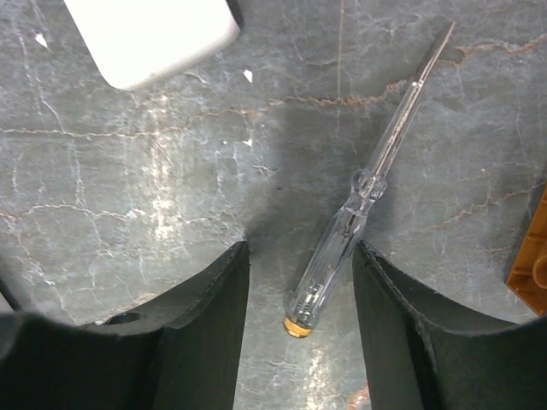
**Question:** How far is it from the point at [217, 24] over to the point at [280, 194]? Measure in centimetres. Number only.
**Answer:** 6.4

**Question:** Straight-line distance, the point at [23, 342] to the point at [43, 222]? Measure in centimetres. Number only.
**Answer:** 13.9

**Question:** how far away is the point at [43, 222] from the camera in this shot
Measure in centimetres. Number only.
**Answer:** 15.7

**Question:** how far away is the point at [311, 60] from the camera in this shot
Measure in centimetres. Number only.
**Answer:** 13.0

